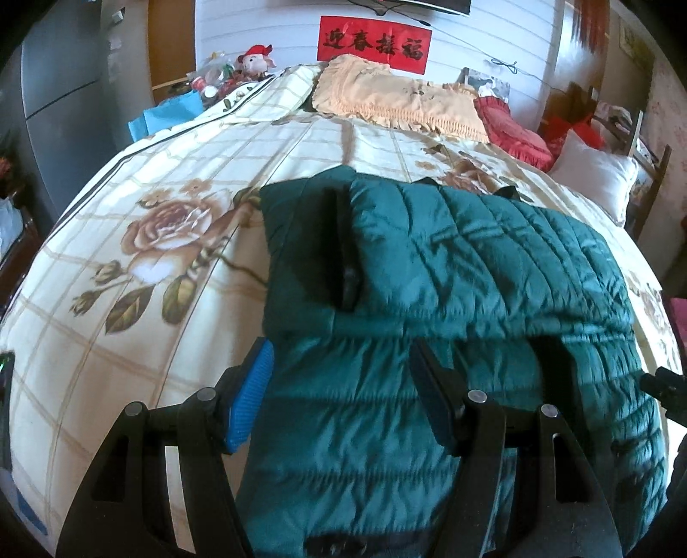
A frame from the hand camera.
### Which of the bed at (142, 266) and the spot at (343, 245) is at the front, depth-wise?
The spot at (343, 245)

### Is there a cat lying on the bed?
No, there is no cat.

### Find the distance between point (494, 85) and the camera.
808 mm

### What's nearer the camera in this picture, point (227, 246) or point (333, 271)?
Point (333, 271)

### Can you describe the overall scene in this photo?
A partly folded green quilted jacket lies on a bed covered in cream fabric with a rose pattern and checked lines. Pillows sit toward the far side, and a red banner with Chinese characters hangs on a white wall. Black gripper fingers reach in from the bottom of the view.

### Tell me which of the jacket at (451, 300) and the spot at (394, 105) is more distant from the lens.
The spot at (394, 105)

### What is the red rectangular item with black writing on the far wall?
A banner with Chinese characters

